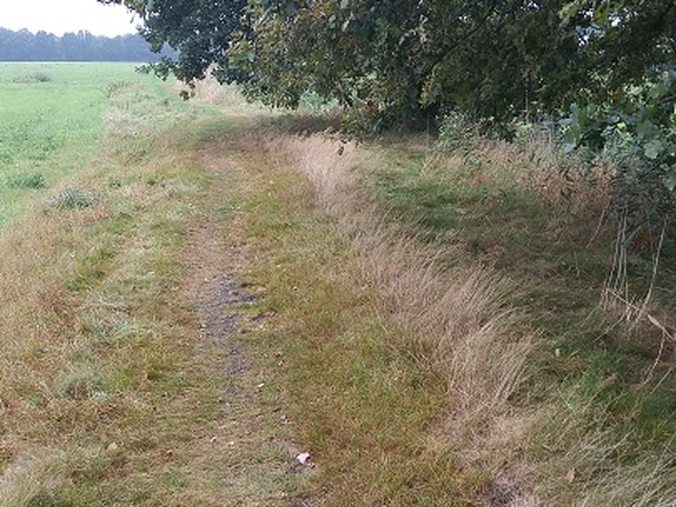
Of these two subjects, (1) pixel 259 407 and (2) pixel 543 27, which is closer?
(1) pixel 259 407

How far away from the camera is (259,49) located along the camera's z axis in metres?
9.34

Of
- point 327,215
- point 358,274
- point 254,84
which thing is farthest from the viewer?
point 254,84

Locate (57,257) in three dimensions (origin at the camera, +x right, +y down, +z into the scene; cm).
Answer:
(-348, 5, 884)

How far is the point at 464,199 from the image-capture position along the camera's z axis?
1180 cm

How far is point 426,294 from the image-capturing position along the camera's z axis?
680 centimetres

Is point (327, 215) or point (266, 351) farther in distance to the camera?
point (327, 215)

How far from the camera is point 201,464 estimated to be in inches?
182

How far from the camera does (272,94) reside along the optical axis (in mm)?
16967

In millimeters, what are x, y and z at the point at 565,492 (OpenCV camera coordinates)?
(1294, 1368, 4106)

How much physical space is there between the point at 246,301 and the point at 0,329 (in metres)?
2.38

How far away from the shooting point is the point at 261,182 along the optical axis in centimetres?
1375

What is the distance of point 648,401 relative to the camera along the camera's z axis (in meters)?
5.29

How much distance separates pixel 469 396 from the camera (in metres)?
5.08

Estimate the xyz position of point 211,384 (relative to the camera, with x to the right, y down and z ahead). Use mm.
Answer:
(-1021, 1053, 5736)

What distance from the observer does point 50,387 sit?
17.9ft

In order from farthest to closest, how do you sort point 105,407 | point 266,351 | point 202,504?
point 266,351 > point 105,407 > point 202,504

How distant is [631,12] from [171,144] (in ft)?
48.7

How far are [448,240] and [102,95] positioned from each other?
143 ft

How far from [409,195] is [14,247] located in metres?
6.12

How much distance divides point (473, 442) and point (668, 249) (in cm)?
636

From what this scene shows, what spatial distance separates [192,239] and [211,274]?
153cm
